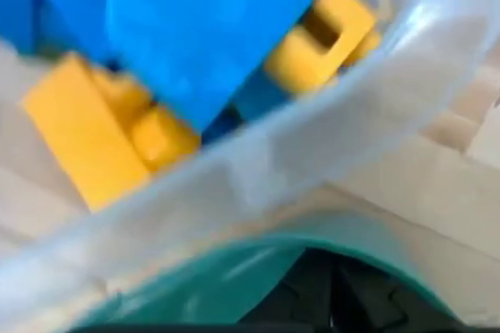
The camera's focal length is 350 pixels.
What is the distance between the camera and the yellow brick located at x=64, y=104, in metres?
The range from the camera to the yellow brick located at x=64, y=104 is 0.157 metres.
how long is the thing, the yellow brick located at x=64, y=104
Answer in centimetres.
The object referred to as the yellow brick located at x=64, y=104 is roughly 6.3 centimetres long.
